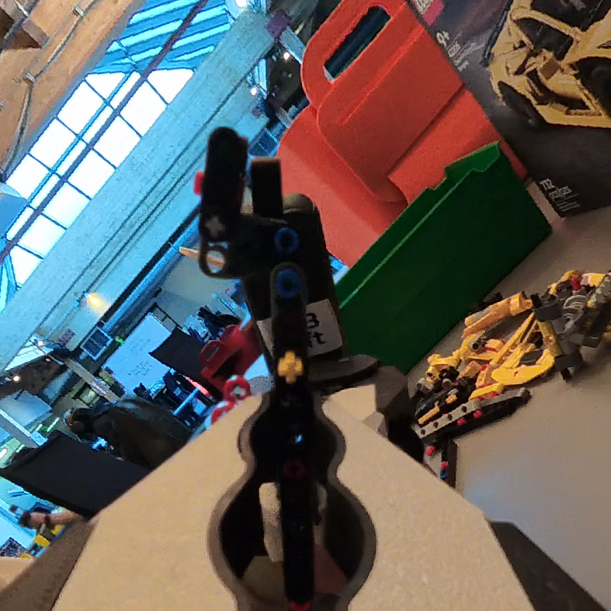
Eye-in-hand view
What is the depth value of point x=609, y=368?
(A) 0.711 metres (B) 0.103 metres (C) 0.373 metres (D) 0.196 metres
C
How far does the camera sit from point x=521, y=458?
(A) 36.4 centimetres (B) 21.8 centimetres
A
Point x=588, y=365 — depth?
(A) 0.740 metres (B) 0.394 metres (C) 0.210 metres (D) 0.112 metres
B
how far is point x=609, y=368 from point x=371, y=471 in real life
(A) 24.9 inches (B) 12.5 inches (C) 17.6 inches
B
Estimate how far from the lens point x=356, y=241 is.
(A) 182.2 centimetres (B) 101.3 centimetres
B
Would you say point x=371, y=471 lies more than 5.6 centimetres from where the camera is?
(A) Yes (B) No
A
